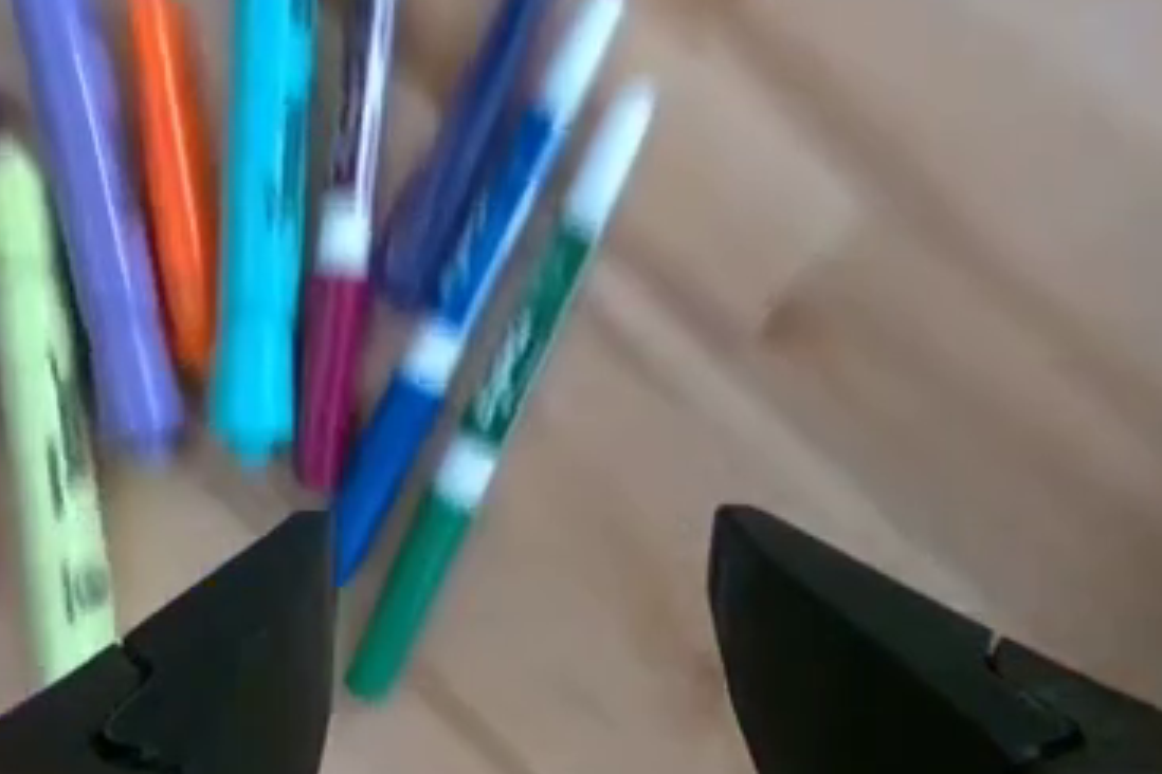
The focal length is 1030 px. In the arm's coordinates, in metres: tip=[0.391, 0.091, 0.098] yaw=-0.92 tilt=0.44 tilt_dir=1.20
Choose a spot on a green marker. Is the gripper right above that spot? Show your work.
Green marker: at (493, 413)
Where the gripper would land: (611, 468)
Error right in the image ≈ -0.023 m
Error up in the image ≈ 0.011 m
Image right, in the arm's axes = (cos(yaw), sin(yaw)) = (cos(-0.92), sin(-0.92)) = (0.606, -0.796)
Image up, in the arm's axes = (-sin(yaw), cos(yaw)) = (0.796, 0.606)
Move = error right × image right + error up × image up = -0.023 × (0.606, -0.796) + 0.011 × (0.796, 0.606) = (-0.005, 0.025) m
Target = tip + move = (0.391, 0.091) + (-0.005, 0.025) = (0.386, 0.116) m
Length of the move = √((-0.005)² + 0.025²) = 0.025 m
Lined up (within 0.02 m)? 0.025 ≥ 0.02, so no
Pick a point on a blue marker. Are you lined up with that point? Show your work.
Blue marker: at (407, 407)
Where the gripper would land: (611, 468)
Error right in the image ≈ -0.040 m
Error up in the image ≈ 0.013 m
Image right, in the arm's axes = (cos(yaw), sin(yaw)) = (cos(-0.92), sin(-0.92)) = (0.606, -0.796)
Image up, in the arm's axes = (-sin(yaw), cos(yaw)) = (0.796, 0.606)
Move = error right × image right + error up × image up = -0.040 × (0.606, -0.796) + 0.013 × (0.796, 0.606) = (-0.014, 0.040) m
Target = tip + move = (0.391, 0.091) + (-0.014, 0.040) = (0.377, 0.131) m
Length of the move = √((-0.014)² + 0.040²) = 0.042 m
Lined up (within 0.02 m)? 0.042 ≥ 0.02, so no
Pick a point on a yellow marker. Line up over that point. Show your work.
Yellow marker: at (71, 591)
Where the gripper would land: (611, 468)
Error right in the image ≈ -0.111 m
Error up in the image ≈ -0.026 m
Image right, in the arm's axes = (cos(yaw), sin(yaw)) = (cos(-0.92), sin(-0.92)) = (0.606, -0.796)
Image up, in the arm's axes = (-sin(yaw), cos(yaw)) = (0.796, 0.606)
Move = error right × image right + error up × image up = -0.111 × (0.606, -0.796) + (-0.026) × (0.796, 0.606) = (-0.088, 0.073) m
Target = tip + move = (0.391, 0.091) + (-0.088, 0.073) = (0.303, 0.164) m
Length of the move = √((-0.088)² + 0.073²) = 0.114 m
Lined up before the move (within 0.02 m)? 0.114 ≥ 0.02, so no
